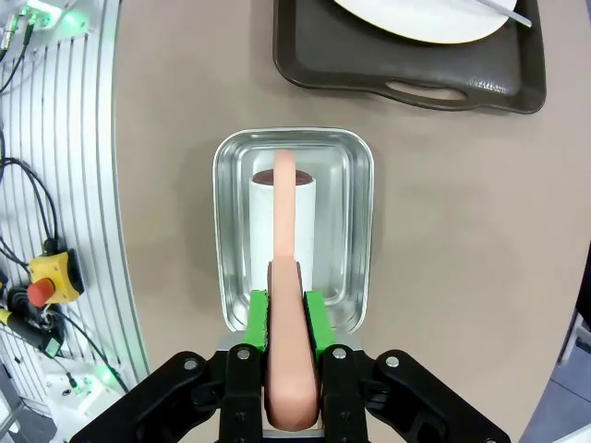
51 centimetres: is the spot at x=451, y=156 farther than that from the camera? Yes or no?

no

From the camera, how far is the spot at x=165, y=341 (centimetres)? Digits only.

35.5

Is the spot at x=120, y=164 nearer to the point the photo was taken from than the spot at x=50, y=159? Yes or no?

yes

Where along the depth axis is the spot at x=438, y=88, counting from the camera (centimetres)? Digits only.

29.3

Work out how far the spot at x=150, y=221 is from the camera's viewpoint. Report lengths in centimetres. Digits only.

32.2

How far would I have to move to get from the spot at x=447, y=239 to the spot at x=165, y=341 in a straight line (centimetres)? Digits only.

33.5

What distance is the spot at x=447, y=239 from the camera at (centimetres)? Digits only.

33.0

